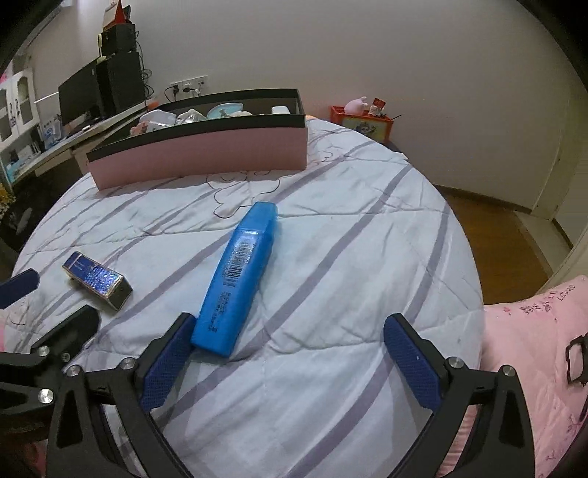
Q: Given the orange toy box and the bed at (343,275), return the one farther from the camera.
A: The orange toy box
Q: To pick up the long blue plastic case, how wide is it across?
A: About 2.4cm
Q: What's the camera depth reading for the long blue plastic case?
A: About 11.2cm
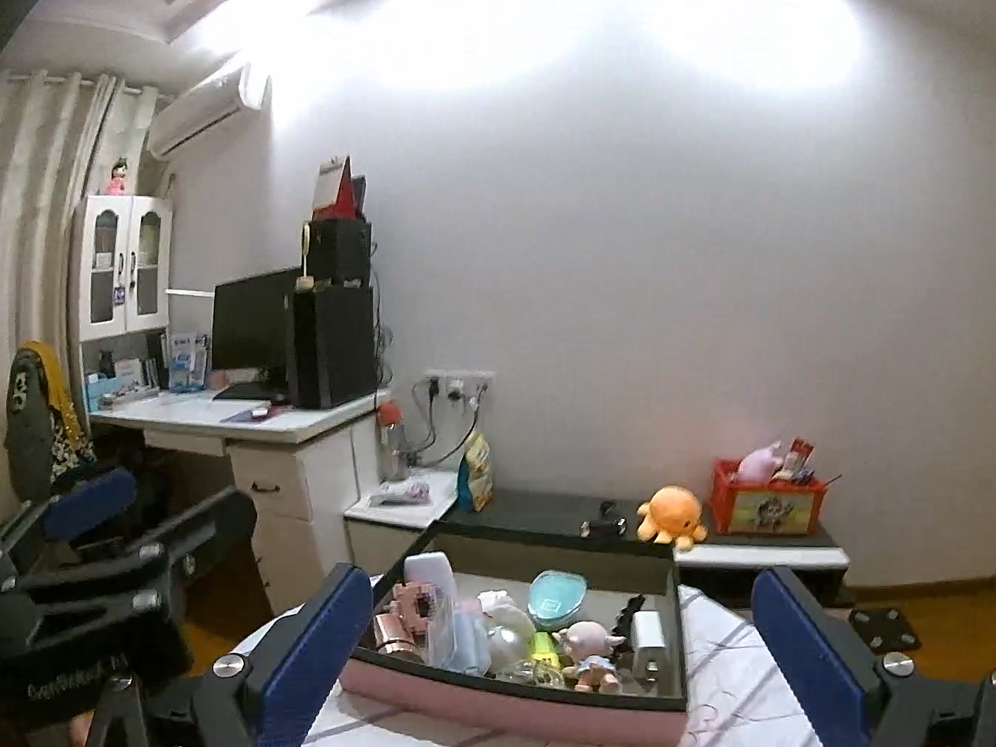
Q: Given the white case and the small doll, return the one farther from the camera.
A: The white case
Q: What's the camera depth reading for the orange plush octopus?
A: About 116.3cm
